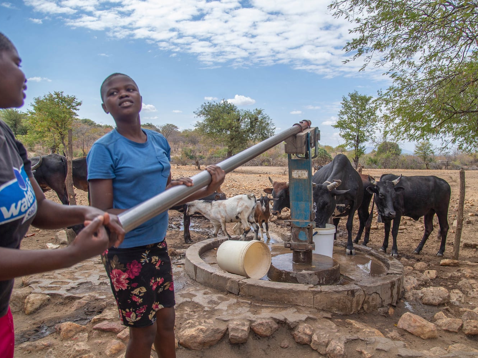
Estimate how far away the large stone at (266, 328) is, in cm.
352.0
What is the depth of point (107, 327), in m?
3.48
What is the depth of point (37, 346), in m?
3.19
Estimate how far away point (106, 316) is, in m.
3.69
